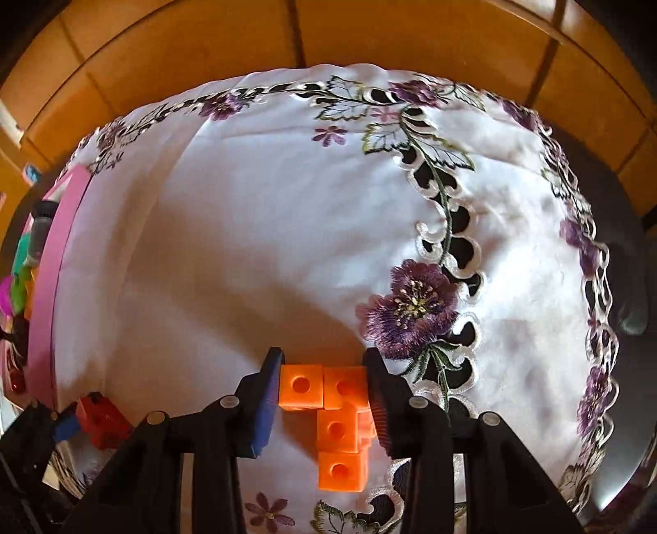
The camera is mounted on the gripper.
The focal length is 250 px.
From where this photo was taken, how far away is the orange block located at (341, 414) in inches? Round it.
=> It's 4 inches away.
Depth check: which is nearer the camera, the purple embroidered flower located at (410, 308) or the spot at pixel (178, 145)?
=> The purple embroidered flower located at (410, 308), by the look of it.
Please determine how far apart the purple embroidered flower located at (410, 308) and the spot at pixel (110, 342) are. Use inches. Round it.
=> That's roughly 8 inches.
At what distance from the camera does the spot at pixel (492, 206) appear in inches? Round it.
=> Roughly 6 inches.
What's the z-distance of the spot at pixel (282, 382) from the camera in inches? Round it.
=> It's roughly 4 inches from the lens.
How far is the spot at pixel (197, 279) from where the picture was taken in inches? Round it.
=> Looks like 6 inches.
